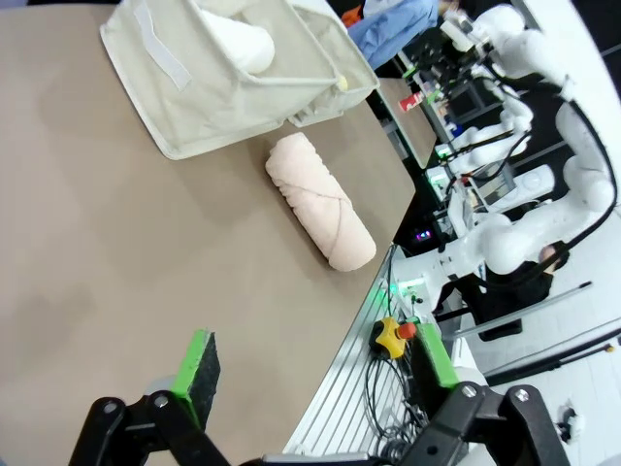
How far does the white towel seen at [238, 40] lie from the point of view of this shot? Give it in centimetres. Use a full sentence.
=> From the viewpoint of this photo, the white towel seen at [238, 40] is 44.1 cm away.
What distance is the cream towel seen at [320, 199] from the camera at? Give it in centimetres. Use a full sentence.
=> The distance between the lens and the cream towel seen at [320, 199] is 48.6 cm.
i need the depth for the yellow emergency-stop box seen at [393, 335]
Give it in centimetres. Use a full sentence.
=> The camera is separated from the yellow emergency-stop box seen at [393, 335] by 81.4 cm.
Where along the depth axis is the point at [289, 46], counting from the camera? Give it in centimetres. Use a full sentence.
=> From the look of it, the point at [289, 46] is 52.8 cm from the camera.
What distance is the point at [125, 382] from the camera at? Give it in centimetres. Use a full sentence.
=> The range from the camera to the point at [125, 382] is 24.1 cm.
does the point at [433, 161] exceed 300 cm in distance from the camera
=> no
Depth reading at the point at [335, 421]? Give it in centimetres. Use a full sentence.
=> The picture puts the point at [335, 421] at a depth of 62.0 cm.
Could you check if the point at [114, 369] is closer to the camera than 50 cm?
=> yes
